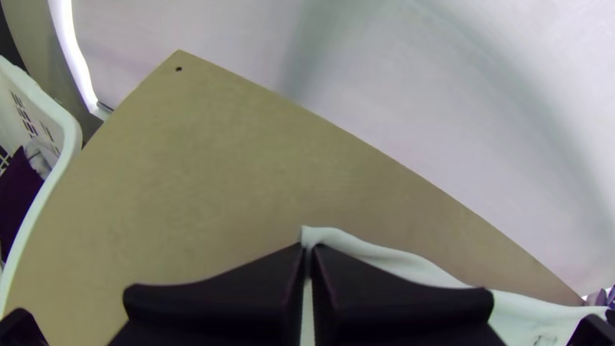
**Tell me how far into the scene point (351,95) sits, measured from the camera. Roughly is fine. Tell me briefly.**
From the lens, point (351,95) is about 0.31 metres away.

**Compare the depth of point (248,60) and point (473,106); which is closer to the camera? Tell me briefly.**
Between point (248,60) and point (473,106), the one that comes first in depth is point (473,106).

**Estimate, in the real 3D scene, the distance from point (351,95) to point (268,24). Roughly is fine. Tell me briefly.**
Going straight from point (351,95) to point (268,24) covers 0.13 metres.

